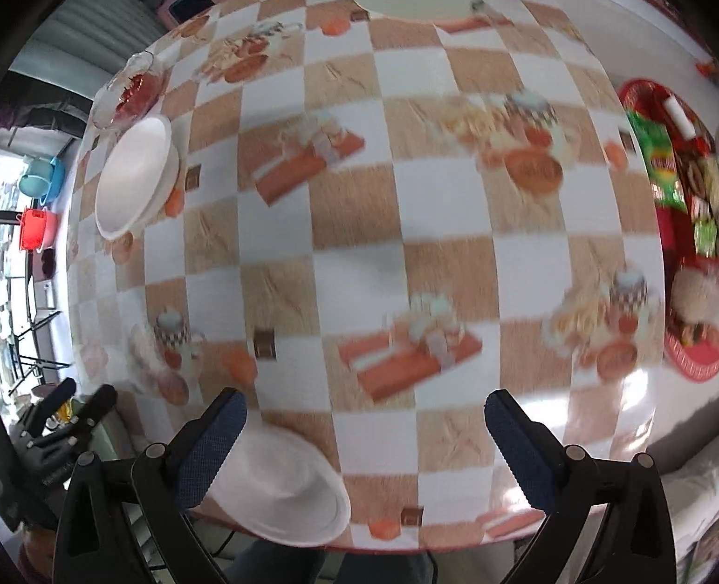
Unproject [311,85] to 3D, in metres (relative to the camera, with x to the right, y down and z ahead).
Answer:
(-0.042, -0.183, 0.204)

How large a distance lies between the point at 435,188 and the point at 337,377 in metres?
0.155

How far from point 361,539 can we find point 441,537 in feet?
0.259

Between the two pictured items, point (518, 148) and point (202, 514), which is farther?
point (202, 514)

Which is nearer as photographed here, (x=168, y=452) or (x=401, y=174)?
(x=168, y=452)

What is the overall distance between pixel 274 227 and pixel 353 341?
0.345 ft

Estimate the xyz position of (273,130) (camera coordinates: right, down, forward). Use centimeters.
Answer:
(-7.3, -13.9, 21.0)

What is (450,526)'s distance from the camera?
189 mm

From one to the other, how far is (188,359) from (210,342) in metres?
0.037

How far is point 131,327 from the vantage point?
0.247 m

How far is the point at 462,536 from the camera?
18.7cm

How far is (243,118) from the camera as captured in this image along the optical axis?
0.708 ft

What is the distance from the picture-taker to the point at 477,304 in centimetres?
18.7

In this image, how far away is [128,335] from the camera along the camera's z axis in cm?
24.9

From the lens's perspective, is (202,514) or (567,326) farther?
(202,514)

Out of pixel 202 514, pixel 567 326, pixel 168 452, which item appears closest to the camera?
pixel 168 452

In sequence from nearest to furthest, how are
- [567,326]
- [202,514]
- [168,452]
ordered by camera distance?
[168,452], [567,326], [202,514]

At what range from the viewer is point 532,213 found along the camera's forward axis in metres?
0.178

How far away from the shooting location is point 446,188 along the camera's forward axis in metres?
0.189

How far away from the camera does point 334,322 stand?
204mm

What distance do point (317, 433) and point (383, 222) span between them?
0.170 m

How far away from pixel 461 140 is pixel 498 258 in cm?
9.2

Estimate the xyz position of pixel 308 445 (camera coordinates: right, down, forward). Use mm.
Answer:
(-41, 123, 205)
